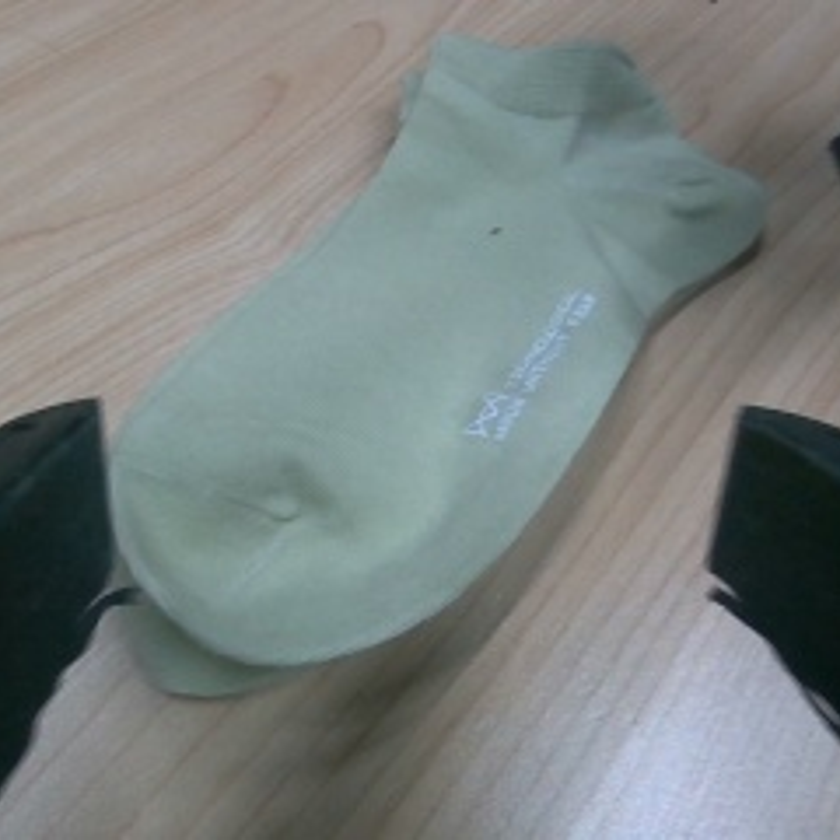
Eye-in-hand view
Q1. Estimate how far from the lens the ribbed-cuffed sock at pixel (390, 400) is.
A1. 16.0 cm, roughly.

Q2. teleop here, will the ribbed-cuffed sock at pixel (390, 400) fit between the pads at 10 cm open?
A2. Yes

